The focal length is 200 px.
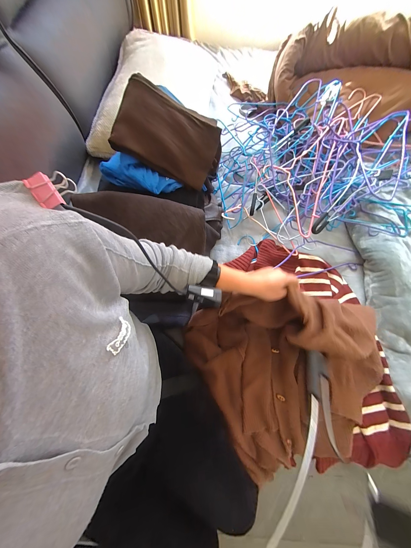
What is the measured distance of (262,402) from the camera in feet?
1.62

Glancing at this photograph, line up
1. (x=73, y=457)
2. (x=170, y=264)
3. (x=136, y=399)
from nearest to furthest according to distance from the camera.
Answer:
1. (x=73, y=457)
2. (x=136, y=399)
3. (x=170, y=264)

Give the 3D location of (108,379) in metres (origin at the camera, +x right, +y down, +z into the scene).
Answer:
(-0.108, 0.117, 0.225)

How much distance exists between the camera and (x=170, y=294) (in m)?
0.58

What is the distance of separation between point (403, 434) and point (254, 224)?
2.255ft

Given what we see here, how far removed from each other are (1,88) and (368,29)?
1052mm

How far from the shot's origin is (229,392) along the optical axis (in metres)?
0.49

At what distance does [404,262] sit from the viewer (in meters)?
0.56

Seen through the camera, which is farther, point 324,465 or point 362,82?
point 362,82

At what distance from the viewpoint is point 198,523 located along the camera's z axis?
39.5 cm

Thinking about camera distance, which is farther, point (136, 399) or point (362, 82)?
point (362, 82)

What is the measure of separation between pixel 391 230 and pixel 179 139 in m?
0.70

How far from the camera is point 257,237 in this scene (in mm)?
704

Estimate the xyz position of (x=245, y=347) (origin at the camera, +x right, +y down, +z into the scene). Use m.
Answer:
(0.105, 0.192, 0.529)

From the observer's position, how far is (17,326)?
155mm

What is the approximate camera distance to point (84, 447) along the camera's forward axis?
0.20m

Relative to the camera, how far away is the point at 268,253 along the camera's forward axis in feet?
2.19

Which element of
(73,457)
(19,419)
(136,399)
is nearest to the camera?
(19,419)

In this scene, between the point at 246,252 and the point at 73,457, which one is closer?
the point at 73,457

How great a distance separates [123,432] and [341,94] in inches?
43.15

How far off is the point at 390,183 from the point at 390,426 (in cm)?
70.1

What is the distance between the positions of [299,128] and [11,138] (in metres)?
0.82

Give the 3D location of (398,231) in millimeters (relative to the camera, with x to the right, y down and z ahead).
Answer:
(600, -131, 628)
